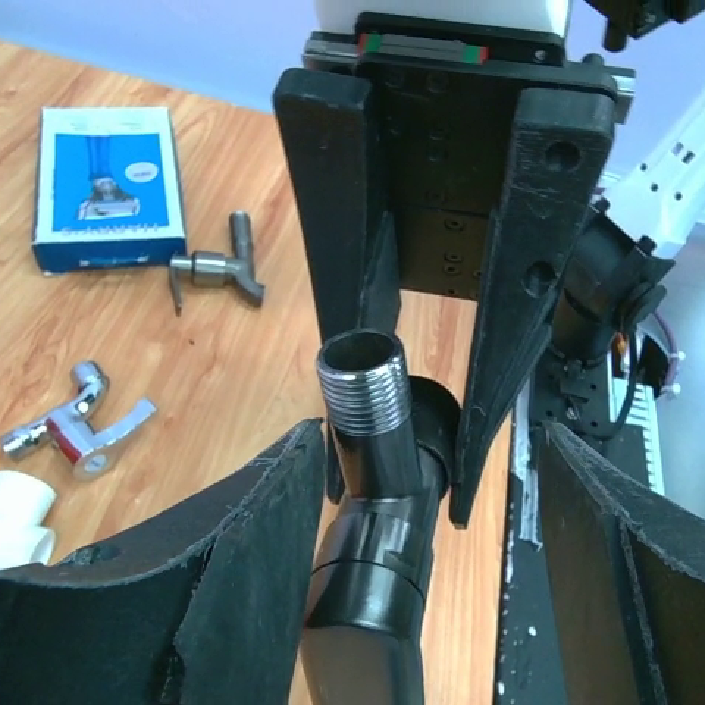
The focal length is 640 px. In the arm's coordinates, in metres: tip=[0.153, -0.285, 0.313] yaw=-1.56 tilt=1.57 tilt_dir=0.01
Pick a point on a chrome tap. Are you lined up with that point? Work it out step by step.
Chrome tap: at (81, 431)
Where the gripper would land if lowered straight down: (425, 446)
Offset right in the image ≈ -0.191 m
Offset up in the image ≈ 0.147 m
Image right, in the arm's axes = (cos(yaw), sin(yaw)) = (cos(-1.56), sin(-1.56)) = (0.011, -1.000)
Image up, in the arm's axes = (-sin(yaw), cos(yaw)) = (1.000, 0.011)
Move = offset right × image right + offset up × image up = -0.191 × (0.011, -1.000) + 0.147 × (1.000, 0.011) = (0.145, 0.193) m
Goal = tip + move = (0.153, -0.285) + (0.145, 0.193) = (0.298, -0.092) m
Distance to move = √(0.145² + 0.193²) = 0.241 m
Lined up (within 0.02 m)? 0.241 ≥ 0.02, so no
